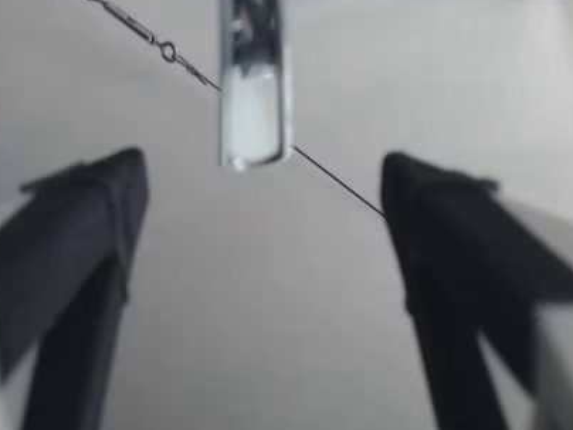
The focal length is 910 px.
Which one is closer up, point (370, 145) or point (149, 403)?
Point (149, 403).
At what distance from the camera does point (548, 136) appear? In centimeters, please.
79.4 cm.
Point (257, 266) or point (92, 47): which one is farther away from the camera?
Point (92, 47).
